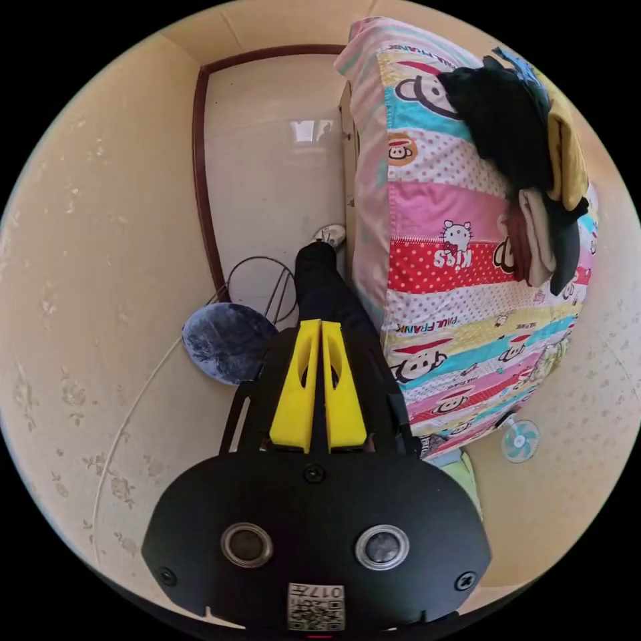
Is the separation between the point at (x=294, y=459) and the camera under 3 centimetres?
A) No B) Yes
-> A) No
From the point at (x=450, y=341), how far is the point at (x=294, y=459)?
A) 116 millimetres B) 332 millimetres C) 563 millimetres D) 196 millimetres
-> C) 563 millimetres
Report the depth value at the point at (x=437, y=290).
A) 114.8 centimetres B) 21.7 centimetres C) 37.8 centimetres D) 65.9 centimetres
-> C) 37.8 centimetres
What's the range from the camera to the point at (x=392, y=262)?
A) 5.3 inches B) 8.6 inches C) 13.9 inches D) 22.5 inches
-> C) 13.9 inches
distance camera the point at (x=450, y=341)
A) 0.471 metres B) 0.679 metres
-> A) 0.471 metres
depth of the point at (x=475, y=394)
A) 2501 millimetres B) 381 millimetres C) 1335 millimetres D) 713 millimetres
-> D) 713 millimetres
